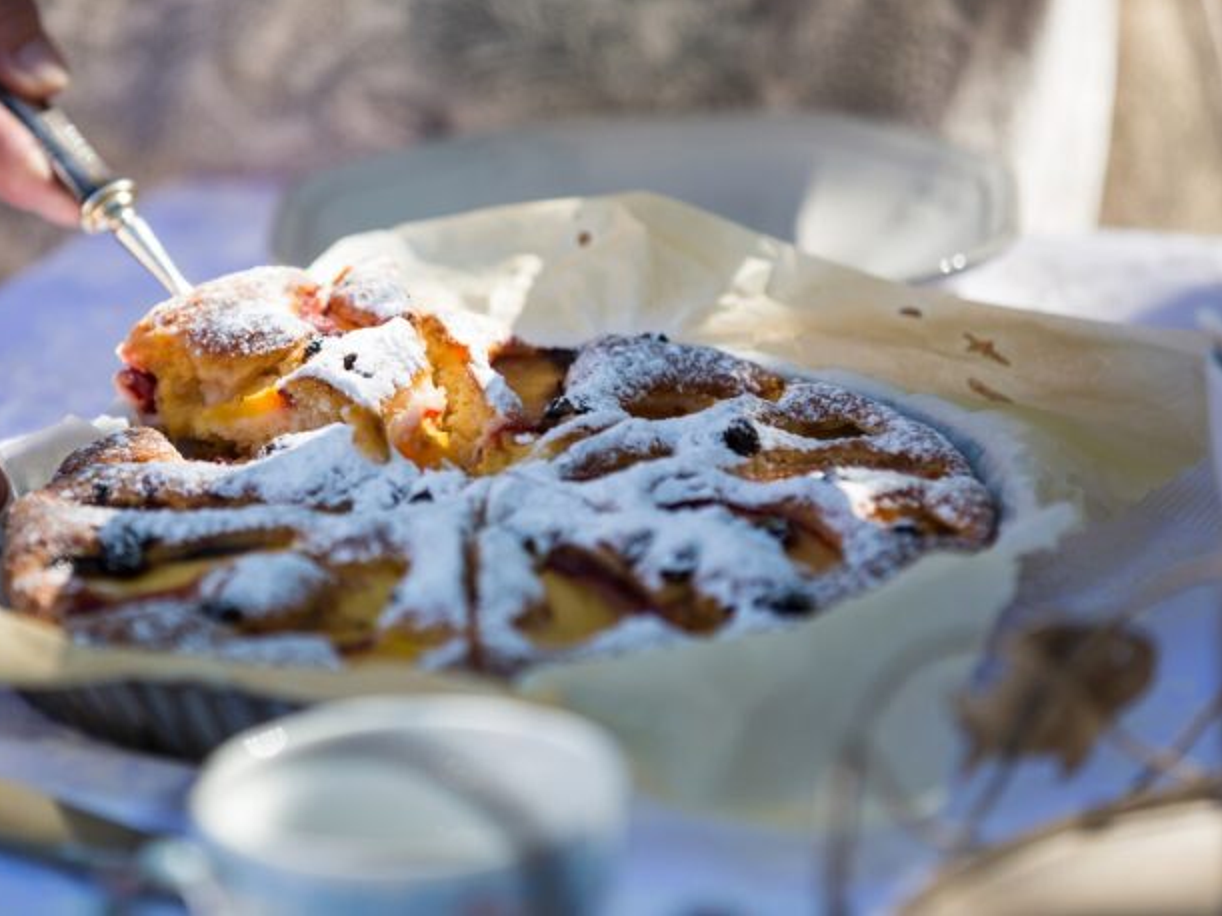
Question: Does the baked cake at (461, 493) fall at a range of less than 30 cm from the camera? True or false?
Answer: False.

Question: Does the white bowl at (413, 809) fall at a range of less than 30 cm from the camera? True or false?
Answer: False.

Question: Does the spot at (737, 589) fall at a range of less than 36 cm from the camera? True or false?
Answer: False.

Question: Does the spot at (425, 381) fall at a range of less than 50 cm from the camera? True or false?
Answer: False.

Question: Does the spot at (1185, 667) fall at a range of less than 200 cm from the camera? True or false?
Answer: True.

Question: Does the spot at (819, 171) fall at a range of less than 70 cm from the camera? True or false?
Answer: False.

